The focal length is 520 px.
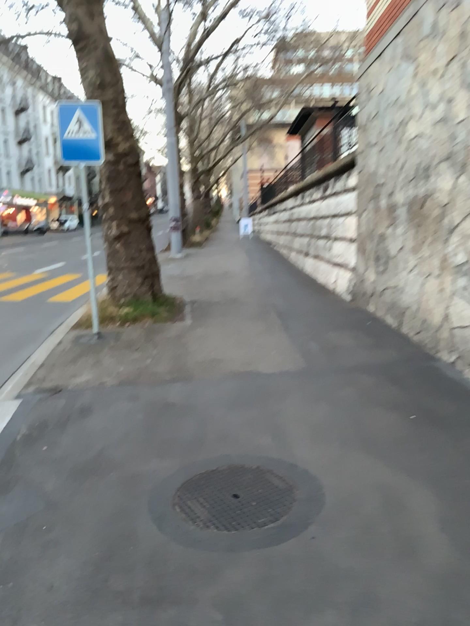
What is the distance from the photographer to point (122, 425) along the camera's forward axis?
3869mm

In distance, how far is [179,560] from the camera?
2.35 meters

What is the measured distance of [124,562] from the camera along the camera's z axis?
2354mm

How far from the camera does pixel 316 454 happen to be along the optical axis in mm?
3248

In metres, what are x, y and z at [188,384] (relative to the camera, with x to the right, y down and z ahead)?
(-0.41, 0.70, 4.71)

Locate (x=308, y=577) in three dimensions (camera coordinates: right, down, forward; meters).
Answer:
(0.31, 1.13, 2.18)

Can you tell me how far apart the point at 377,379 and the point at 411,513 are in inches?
77.0

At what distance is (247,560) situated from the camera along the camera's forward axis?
7.59 feet

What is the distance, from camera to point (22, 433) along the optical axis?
3844 mm

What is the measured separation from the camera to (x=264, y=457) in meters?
3.26

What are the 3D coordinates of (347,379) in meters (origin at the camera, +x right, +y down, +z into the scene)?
(0.98, 0.63, 4.51)

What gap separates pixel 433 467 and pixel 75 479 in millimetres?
2098

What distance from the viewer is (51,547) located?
250cm

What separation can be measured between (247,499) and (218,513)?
0.65 ft

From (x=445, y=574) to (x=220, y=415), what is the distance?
2063 mm

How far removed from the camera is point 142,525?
8.59 ft

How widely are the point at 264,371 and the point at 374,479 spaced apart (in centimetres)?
204
